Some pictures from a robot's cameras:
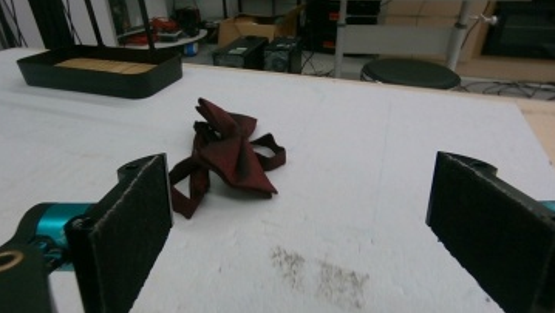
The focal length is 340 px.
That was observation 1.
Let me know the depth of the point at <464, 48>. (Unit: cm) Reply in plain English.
Close to 221.8 centimetres.

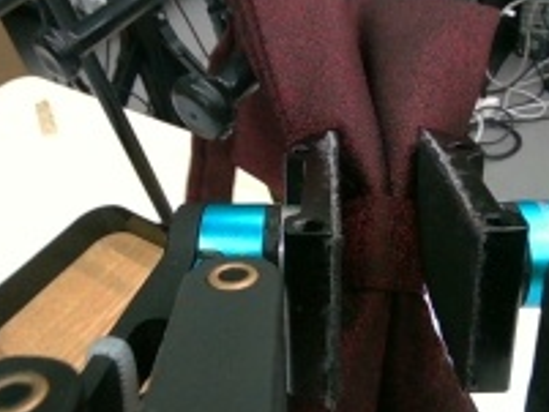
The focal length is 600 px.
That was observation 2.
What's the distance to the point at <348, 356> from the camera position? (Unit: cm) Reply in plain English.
It's roughly 9.7 centimetres from the lens.

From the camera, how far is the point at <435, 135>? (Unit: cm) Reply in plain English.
It's roughly 11.0 centimetres from the lens.

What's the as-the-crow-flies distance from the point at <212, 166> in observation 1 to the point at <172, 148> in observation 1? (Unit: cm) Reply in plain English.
Roughly 8.8 centimetres in a straight line.

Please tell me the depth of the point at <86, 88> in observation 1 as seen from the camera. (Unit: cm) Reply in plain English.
Roughly 39.7 centimetres from the viewpoint.

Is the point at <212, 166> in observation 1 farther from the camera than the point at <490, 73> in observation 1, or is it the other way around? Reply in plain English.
Farther: the point at <490, 73> in observation 1

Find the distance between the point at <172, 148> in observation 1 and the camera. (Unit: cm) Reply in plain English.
Estimated at 28.6 centimetres.

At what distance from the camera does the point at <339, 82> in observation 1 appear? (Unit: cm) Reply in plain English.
About 42.4 centimetres.

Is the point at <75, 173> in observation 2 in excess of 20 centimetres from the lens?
Yes

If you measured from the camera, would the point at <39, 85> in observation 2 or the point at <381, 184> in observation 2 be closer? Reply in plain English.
The closer one is the point at <381, 184> in observation 2.

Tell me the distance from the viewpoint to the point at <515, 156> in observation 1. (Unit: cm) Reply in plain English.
Somewhere near 27.5 centimetres.

